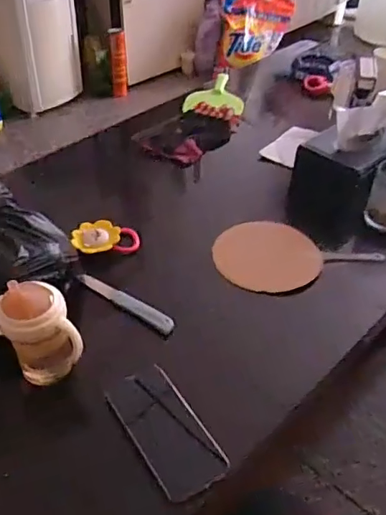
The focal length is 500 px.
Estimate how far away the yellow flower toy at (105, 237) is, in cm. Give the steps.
Edge pixels: (71, 236), (139, 237)
Physical size: about 11.1 cm
Size in the image = sqrt((139 - 71)^2 + (237 - 236)^2) = 68 px
Depth = focal length * physical size / size in the image = 500 * 11.1 / 68 = 81.6 cm
